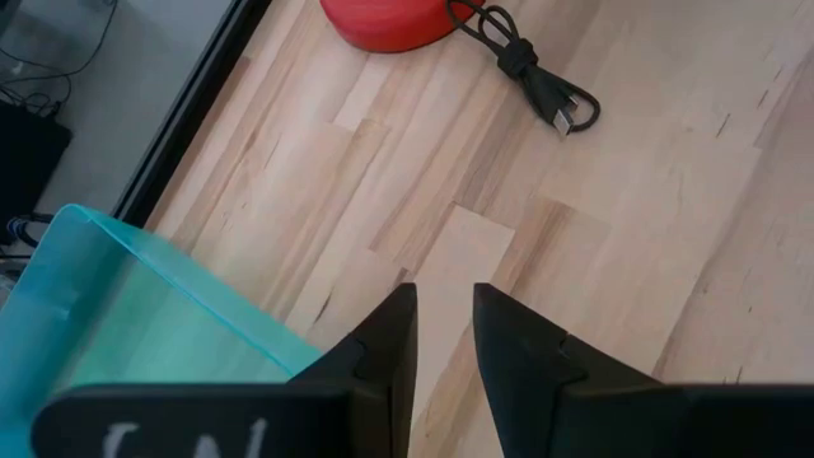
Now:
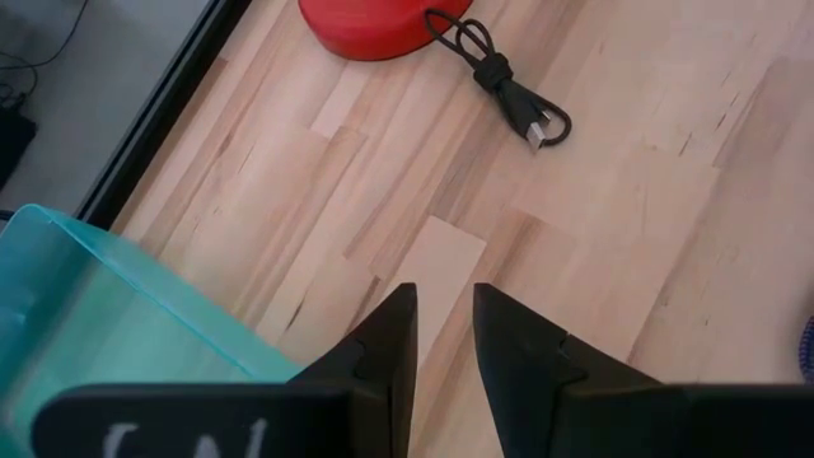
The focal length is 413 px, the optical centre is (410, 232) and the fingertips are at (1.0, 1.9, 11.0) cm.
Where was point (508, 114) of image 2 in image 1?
[534, 100]
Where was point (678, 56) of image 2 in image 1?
[715, 31]
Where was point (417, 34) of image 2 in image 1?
[439, 24]
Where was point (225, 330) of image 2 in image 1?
[256, 322]
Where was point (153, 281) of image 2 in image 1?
[186, 276]
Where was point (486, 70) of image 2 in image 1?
[510, 57]
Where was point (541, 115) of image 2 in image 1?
[568, 100]
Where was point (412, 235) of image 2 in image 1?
[438, 226]
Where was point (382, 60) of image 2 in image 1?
[403, 51]
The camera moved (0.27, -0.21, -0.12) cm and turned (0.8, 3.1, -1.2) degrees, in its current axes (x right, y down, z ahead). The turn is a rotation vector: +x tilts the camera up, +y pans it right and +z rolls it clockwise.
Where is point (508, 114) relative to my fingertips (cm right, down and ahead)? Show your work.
Same point in image 1: (534, 100)
Lens distortion: small
With the camera's turn undone = (534, 100) rotated by (-0.8, -3.1, 1.2) degrees = (512, 111)
Parallax in x = 512 - 508 = 4 px, too small to triangulate
Depth ≈ 25.7 cm
Right of the camera = (x - centre x) · depth / focal length = (508 - 410) · 25.7 / 413 = 6.1 cm
Down from the camera = (y - centre y) · depth / focal length = (114 - 232) · 25.7 / 413 = -7.3 cm
From the fingertips = (right, down, depth) - fingertips = (6.1, -7.3, 25.7) - (1.0, 1.9, 11.0) = (5.1, -9.2, 14.7) cm
Would the fingertips close on that exact spot? no
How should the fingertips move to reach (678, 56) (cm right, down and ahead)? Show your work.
Same point in image 1: (715, 31)
Lens distortion: small
With the camera's turn undone = (715, 31) rotated by (-0.8, -3.1, 1.2) degrees = (684, 51)
Parallax in x = 684 - 678 = 6 px, too small to triangulate
Depth ≈ 24.2 cm
Right of the camera ≈ 15.9 cm
Down from the camera ≈ -10.5 cm
From the fingertips = (right, down, depth) - fingertips = (15.9, -10.5, 24.2) - (1.0, 1.9, 11.0) = (14.9, -12.4, 13.2) cm
Would the fingertips close on that exact spot? no
